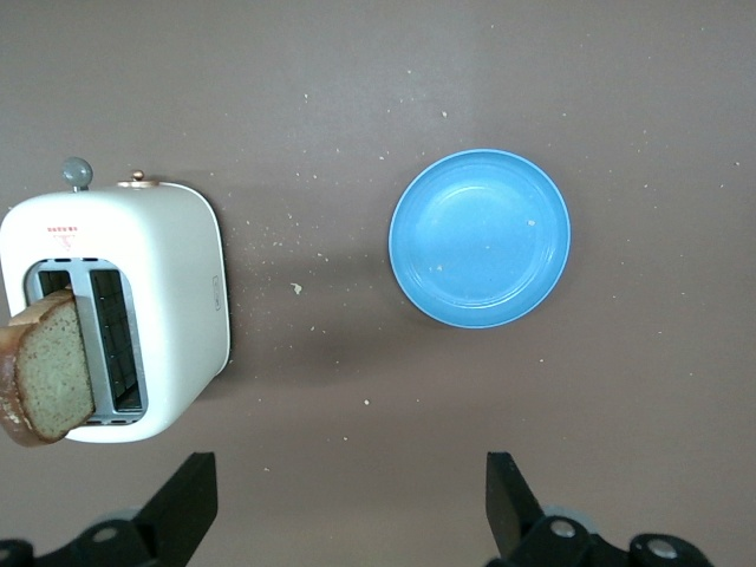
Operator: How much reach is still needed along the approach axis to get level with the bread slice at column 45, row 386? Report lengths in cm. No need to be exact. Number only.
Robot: 18
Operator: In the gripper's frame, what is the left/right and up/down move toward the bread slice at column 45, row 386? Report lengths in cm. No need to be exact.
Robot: left: 24, then down: 3
